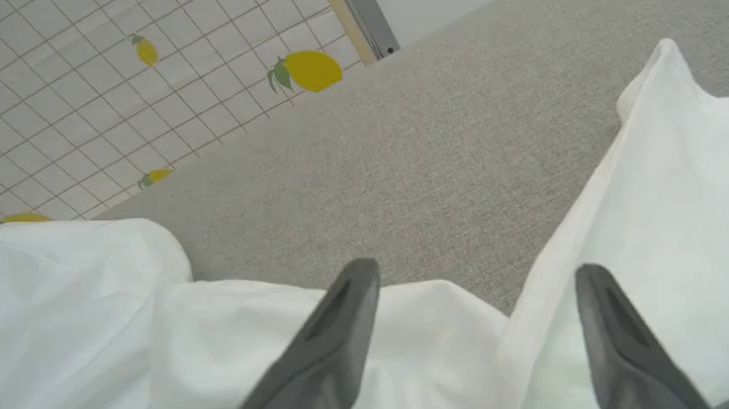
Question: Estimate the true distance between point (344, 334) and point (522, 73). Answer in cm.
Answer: 24.0 centimeters

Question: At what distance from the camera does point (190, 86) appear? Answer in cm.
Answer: 88.8 centimeters

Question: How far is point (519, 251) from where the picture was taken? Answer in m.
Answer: 0.193 meters

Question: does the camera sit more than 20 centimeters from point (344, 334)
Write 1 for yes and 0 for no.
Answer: 0

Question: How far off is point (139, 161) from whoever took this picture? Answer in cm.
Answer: 95.3 centimeters

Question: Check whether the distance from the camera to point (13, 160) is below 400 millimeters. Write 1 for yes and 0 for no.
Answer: 0

